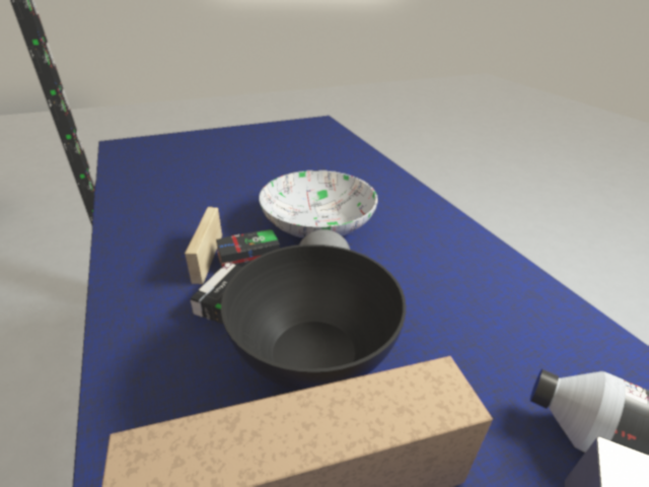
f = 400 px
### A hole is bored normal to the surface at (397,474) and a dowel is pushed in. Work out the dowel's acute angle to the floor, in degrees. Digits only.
0

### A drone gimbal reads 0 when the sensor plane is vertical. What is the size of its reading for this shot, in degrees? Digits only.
35

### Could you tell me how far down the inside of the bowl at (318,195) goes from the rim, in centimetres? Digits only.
4.6

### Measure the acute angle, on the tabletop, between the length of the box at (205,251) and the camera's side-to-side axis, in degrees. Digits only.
90

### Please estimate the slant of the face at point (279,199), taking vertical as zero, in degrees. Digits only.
43

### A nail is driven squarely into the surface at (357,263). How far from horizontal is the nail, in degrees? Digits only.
9

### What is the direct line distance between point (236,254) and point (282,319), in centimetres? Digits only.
12.2

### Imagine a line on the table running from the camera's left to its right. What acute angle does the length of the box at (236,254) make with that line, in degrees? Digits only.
21

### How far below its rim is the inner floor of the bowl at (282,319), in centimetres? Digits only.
7.4

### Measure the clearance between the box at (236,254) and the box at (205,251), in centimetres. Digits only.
0.6

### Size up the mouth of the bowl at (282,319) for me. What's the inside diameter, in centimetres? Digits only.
15.9

